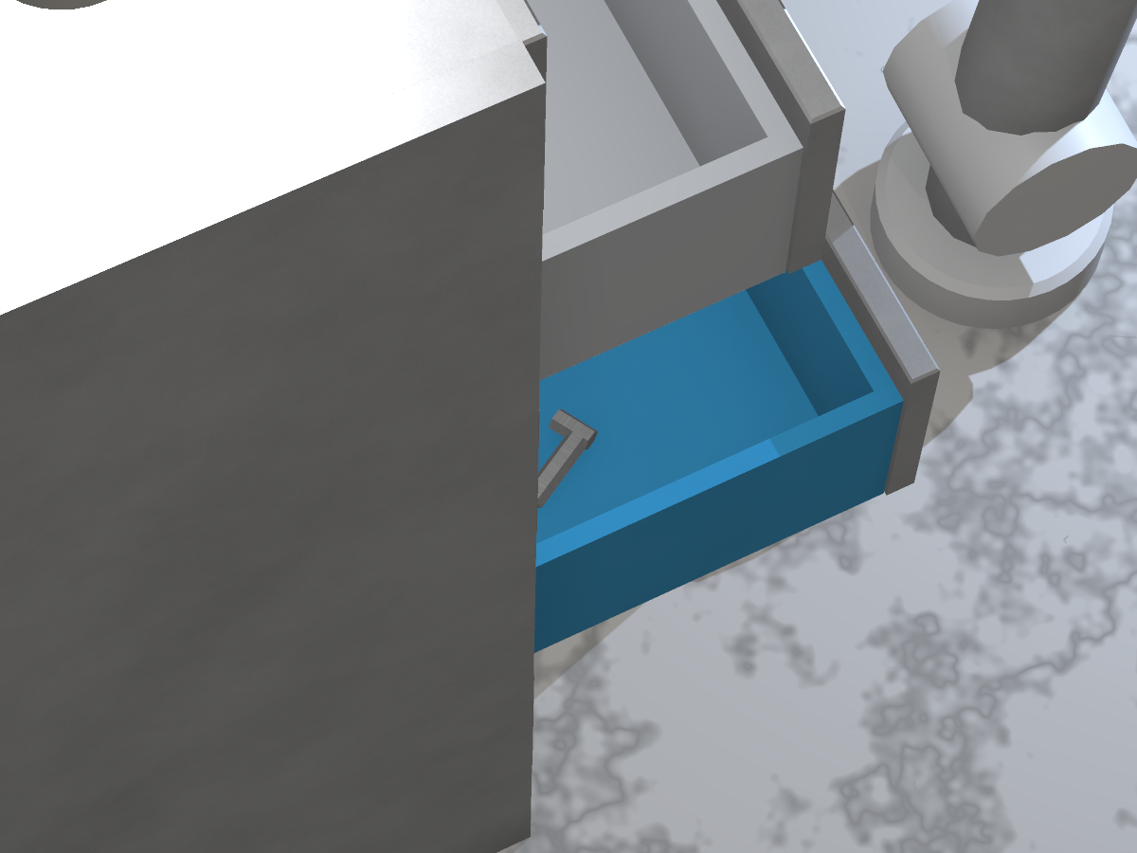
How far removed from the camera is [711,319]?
153.2 centimetres

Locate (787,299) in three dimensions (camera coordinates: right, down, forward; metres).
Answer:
(0.083, -0.048, 1.488)

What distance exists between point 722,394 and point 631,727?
6.47 inches

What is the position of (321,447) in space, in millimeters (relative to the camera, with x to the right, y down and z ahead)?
(-73, 6, 1165)

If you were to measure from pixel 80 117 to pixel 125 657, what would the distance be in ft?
0.839

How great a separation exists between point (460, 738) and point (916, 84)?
1.147 feet

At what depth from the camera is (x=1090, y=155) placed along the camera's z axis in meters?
1.575

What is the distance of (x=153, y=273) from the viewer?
3.351 feet

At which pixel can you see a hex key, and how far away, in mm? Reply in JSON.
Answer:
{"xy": [563, 452], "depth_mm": 1499}

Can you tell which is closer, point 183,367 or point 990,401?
point 183,367

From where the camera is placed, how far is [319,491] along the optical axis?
119.2 cm

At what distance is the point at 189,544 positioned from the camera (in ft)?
3.871

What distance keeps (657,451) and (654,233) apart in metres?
0.311

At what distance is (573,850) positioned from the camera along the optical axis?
158.4cm

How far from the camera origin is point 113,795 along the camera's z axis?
1329 millimetres

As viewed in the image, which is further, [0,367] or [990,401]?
[990,401]

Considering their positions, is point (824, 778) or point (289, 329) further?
point (824, 778)

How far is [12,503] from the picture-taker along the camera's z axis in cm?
109.9
